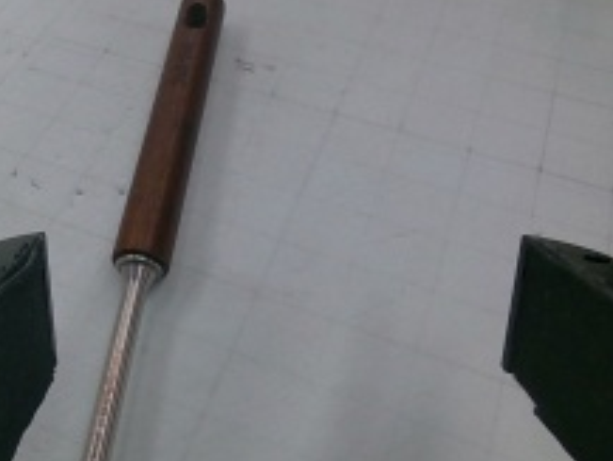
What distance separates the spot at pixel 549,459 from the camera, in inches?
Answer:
6.5 in
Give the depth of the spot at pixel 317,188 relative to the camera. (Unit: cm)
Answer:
20.7 cm
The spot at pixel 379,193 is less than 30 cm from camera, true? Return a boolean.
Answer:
true
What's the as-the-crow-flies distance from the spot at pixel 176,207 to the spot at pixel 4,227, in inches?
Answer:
2.3 in
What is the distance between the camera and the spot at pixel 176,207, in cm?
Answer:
18.4 cm
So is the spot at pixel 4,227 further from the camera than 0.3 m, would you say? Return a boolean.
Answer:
false
